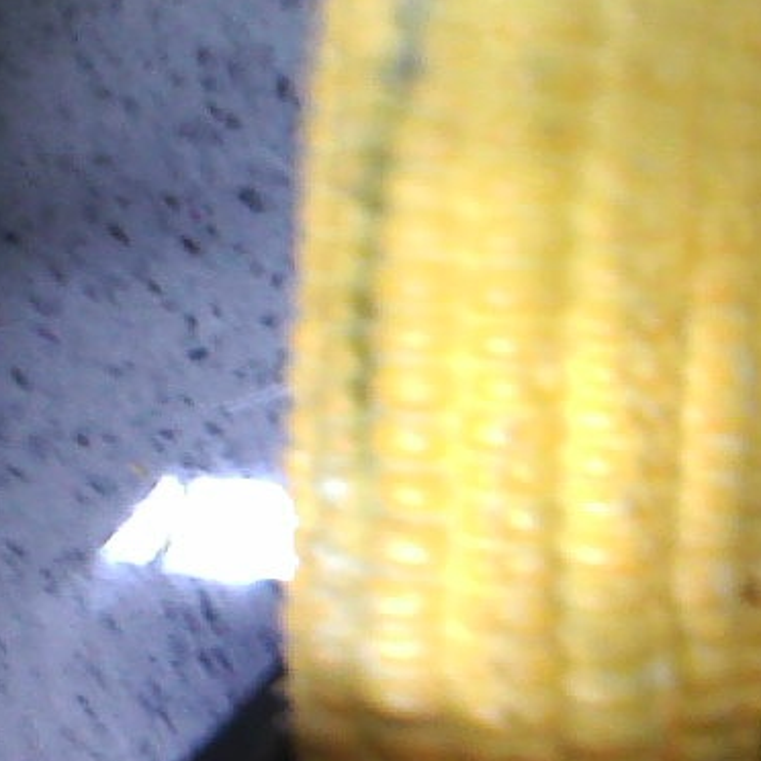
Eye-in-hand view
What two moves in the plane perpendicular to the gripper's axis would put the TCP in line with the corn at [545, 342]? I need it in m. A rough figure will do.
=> Just 0.00 m to the right and 0.05 m up.
